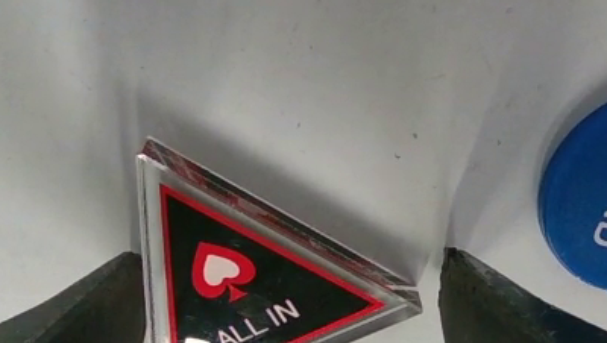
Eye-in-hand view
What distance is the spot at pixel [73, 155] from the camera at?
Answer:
138 mm
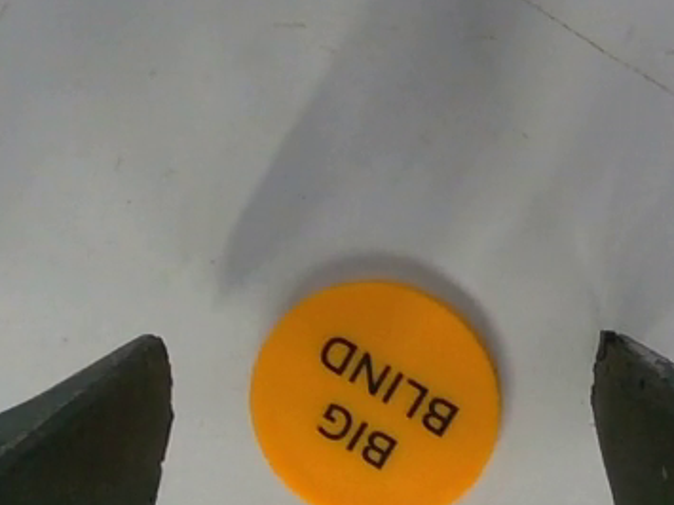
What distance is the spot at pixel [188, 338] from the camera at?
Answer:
165 mm
